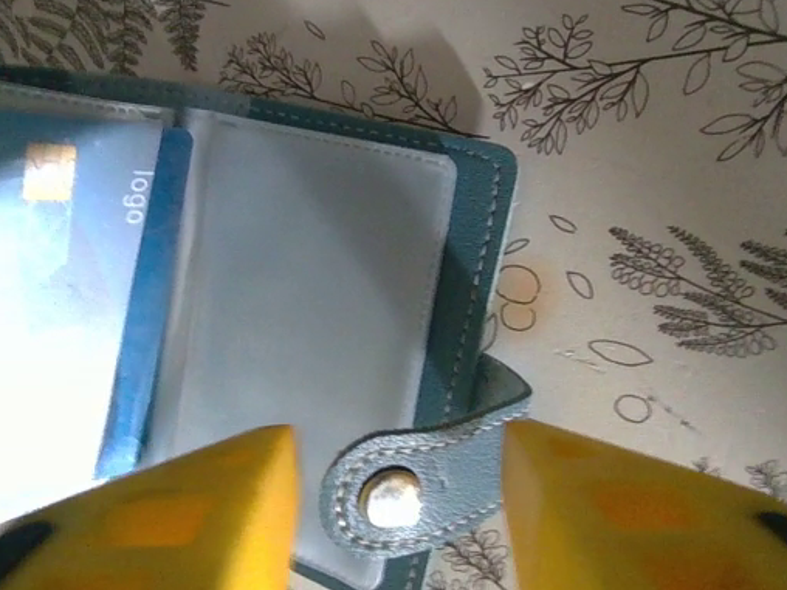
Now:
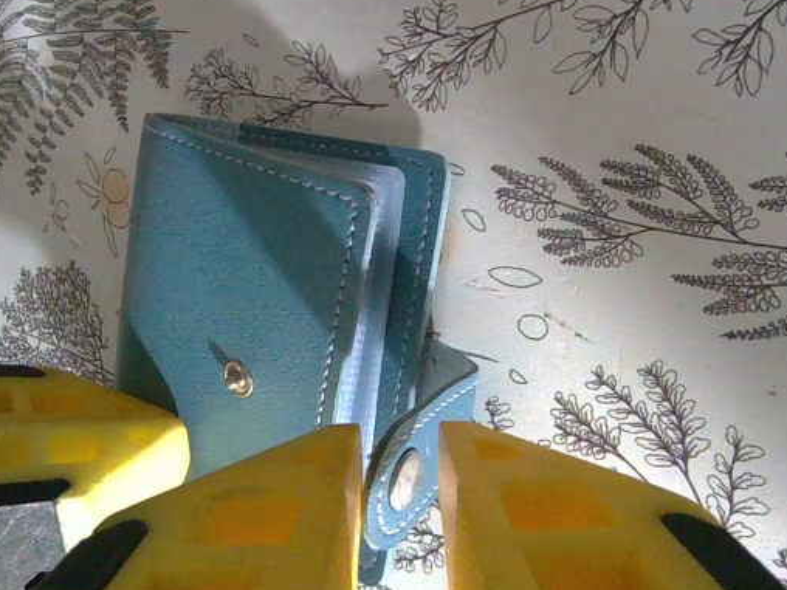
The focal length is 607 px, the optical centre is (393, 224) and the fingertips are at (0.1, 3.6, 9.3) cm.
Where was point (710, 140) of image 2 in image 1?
out of view
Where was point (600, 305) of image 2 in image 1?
[715, 396]
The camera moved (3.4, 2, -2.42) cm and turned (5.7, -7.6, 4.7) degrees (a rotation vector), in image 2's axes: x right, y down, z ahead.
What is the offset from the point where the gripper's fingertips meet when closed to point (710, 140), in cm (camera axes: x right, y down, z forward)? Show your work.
Same point in image 1: out of view, so can't triangulate
Depth by eye ≈ 11.2 cm
Right of the camera = (x - centre x) · depth / focal length = (710 - 393) · 11.2 / 607 = 5.8 cm
Down from the camera = (y - centre y) · depth / focal length = (140 - 224) · 11.2 / 607 = -1.5 cm
Offset = (right, down, depth) - fingertips = (5.8, -1.5, 11.2) - (0.1, 3.6, 9.3) = (5.7, -5.1, 1.9) cm
Between the fingers? no
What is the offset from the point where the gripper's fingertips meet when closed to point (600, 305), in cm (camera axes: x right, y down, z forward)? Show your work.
Same point in image 1: (715, 396)
Lens distortion: small
Without the rotation = (715, 396) rotated by (-5.7, 7.6, -4.7) degrees = (858, 448)
Shift in x = 858 - 600 = 258 px
Pixels from centre = 858 - 393 = 465 px
Depth = (focal length · move right - pixels from centre · move ahead) / shift = (607 · 3.4 - 465 · (-2.42)) / 258 = (2063.8 - (-1125.3)) / 258 = 3189.1 / 258 = 12.4 cm
Right of the camera = (x - centre x) · depth / focal length = (600 - 393) · 12.4 / 607 = 4.2 cm
Down from the camera = (y - centre y) · depth / focal length = (305 - 224) · 12.4 / 607 = 1.7 cm
Offset = (right, down, depth) - fingertips = (4.2, 1.7, 12.4) - (0.1, 3.6, 9.3) = (4.1, -1.9, 3.1) cm
Between the fingers? no
